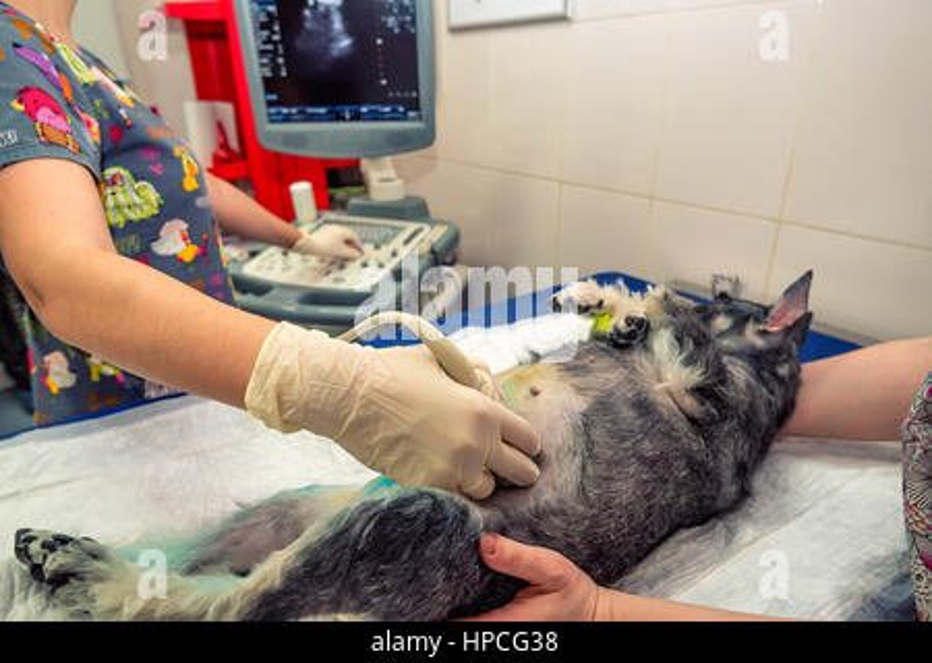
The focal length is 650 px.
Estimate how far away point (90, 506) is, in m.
0.49
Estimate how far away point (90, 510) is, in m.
0.49
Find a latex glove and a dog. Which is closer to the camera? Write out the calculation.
Latex glove: pixel (390, 413), depth ≈ 40.3 cm
Dog: pixel (587, 496), depth ≈ 45.3 cm
Compare the depths: 40.3 < 45.3
Closer: latex glove
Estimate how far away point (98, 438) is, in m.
0.56
